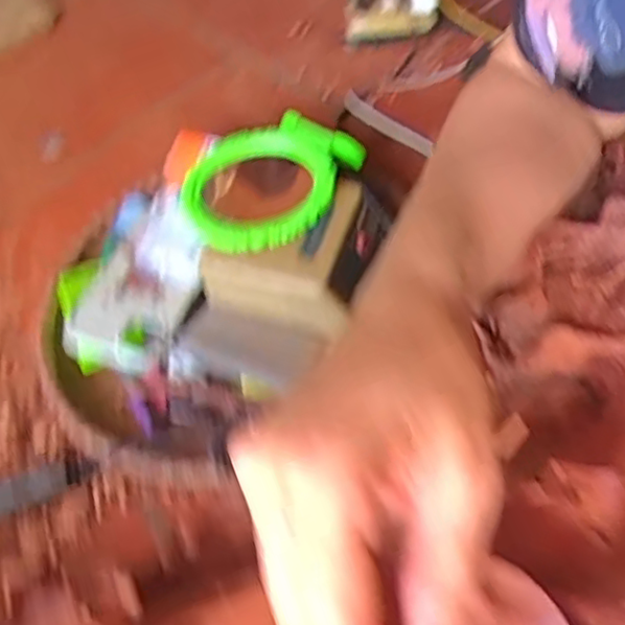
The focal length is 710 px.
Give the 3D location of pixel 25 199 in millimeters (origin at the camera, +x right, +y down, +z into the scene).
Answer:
(-312, -124, 776)

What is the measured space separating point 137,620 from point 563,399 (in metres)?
0.213

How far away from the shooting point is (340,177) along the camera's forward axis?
1.914 feet

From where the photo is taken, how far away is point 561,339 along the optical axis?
322 millimetres

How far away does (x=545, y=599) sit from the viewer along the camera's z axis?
0.746ft

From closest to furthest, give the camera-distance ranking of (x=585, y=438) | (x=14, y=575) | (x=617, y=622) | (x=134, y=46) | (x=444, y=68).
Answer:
(x=617, y=622) → (x=585, y=438) → (x=14, y=575) → (x=444, y=68) → (x=134, y=46)

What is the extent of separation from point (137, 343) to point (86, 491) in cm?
11.3

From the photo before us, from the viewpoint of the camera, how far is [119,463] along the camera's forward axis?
525 millimetres

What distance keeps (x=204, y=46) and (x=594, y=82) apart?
684 mm

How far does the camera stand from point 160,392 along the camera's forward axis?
56.9 centimetres

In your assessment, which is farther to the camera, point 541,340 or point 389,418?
point 541,340

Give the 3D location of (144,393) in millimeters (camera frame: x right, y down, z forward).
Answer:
(-131, 63, 564)

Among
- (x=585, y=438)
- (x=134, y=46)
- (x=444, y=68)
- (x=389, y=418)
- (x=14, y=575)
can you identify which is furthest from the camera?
(x=134, y=46)

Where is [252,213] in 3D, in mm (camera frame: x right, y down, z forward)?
(-79, -130, 927)

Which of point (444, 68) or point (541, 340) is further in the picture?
point (444, 68)

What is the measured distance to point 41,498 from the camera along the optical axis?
53.0 cm

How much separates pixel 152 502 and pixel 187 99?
0.449 meters

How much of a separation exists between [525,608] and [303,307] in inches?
13.30

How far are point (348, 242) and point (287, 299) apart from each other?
0.066m

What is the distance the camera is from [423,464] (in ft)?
0.647

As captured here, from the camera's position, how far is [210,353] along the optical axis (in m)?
0.547

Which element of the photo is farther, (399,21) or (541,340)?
(399,21)

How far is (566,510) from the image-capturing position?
264mm
